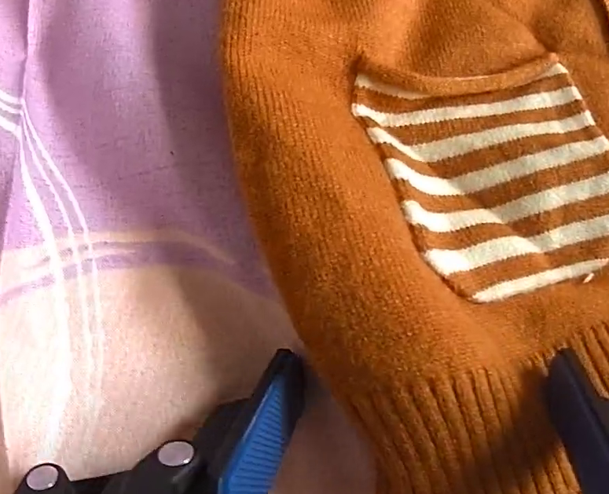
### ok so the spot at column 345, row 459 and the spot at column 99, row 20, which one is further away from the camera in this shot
spot at column 99, row 20

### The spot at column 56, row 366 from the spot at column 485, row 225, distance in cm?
11.8

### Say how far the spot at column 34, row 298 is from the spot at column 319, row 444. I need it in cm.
7.9

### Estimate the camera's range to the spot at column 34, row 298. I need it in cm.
10.7

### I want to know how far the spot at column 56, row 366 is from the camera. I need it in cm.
10.6

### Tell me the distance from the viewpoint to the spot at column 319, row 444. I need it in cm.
11.0

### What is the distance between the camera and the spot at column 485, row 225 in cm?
12.3

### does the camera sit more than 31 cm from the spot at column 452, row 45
no

